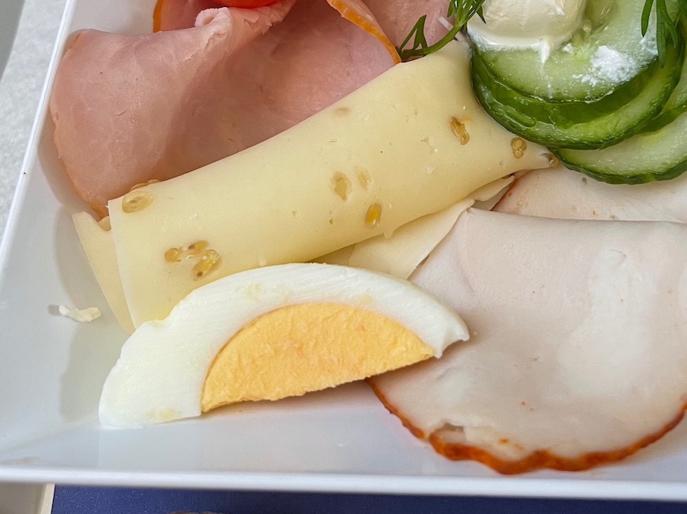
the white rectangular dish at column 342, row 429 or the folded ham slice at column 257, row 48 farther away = The folded ham slice
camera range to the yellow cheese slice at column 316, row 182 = 16.0 cm
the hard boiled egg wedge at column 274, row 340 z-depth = 15.3 cm
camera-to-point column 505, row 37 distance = 16.9 cm
